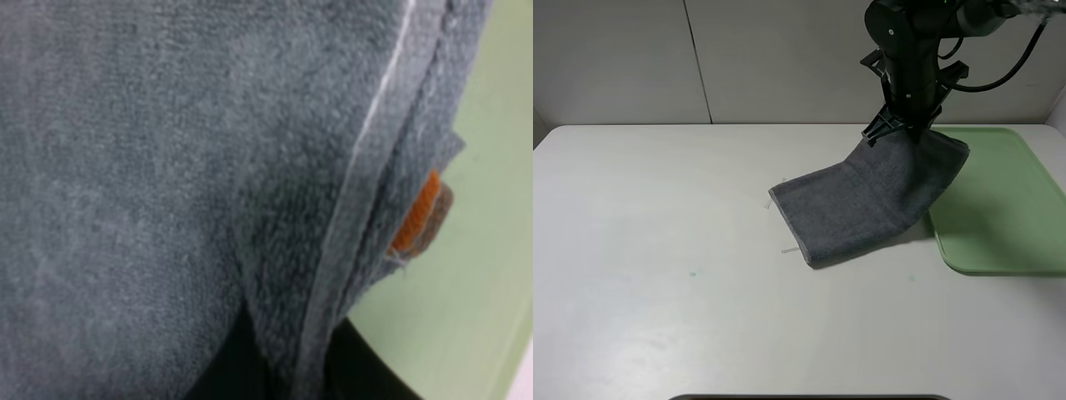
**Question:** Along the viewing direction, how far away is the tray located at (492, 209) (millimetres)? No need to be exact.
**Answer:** 327 millimetres

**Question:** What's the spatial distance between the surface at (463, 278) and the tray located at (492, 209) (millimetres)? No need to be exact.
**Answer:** 48 millimetres

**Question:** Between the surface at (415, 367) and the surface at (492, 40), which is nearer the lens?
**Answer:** the surface at (492, 40)

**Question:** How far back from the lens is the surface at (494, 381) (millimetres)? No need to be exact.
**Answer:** 379 millimetres

